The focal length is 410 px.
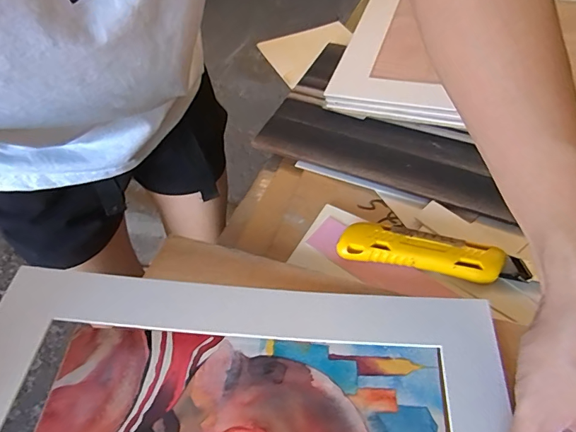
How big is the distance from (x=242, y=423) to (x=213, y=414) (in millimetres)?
20

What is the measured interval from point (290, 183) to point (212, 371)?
19.4cm

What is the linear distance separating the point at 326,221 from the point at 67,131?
247 millimetres

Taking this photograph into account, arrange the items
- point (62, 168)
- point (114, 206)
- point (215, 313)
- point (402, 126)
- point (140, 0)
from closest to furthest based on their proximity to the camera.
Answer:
1. point (140, 0)
2. point (215, 313)
3. point (402, 126)
4. point (62, 168)
5. point (114, 206)

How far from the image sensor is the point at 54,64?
275 millimetres

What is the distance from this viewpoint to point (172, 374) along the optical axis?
11.17 inches

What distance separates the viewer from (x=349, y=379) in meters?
0.268

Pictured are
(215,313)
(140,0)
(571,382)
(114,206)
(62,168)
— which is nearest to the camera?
(571,382)

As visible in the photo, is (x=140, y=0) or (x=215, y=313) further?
(x=215, y=313)

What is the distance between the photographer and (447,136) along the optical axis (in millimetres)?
399

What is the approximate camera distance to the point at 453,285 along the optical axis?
0.312 metres

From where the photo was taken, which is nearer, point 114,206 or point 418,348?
point 418,348

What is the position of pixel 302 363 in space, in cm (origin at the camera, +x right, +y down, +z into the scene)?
(1.0, 10.2, 27.8)

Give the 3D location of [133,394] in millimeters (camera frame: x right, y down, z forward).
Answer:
(-105, 122, 279)

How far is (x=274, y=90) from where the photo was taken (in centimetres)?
172.0

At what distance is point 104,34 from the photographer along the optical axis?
0.272m

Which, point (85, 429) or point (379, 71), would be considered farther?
point (379, 71)

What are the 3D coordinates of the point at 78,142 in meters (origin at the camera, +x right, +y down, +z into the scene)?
(-0.218, -0.076, 0.447)

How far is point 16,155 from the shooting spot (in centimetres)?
44.7

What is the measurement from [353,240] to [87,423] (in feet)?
0.740

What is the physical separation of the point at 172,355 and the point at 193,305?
3.8cm

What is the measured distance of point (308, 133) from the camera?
424 mm

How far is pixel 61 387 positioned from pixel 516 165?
327 millimetres
